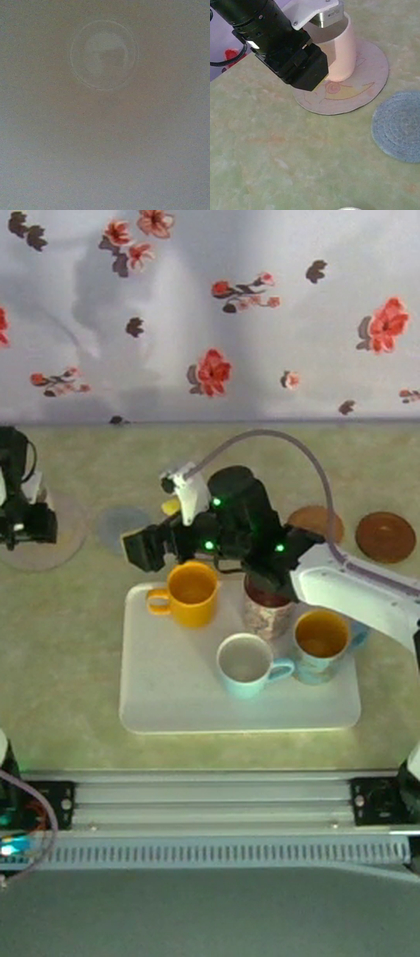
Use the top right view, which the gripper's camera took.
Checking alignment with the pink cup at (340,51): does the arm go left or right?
Right.
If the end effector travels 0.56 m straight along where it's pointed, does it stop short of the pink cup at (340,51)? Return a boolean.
False
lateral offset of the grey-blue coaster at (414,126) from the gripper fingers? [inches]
Right 5.6 in.
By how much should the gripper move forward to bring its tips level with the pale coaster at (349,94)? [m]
Roughly 0.270 m.
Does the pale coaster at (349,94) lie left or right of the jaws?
Right.
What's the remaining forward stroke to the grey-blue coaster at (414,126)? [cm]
Roughly 18.8 cm.
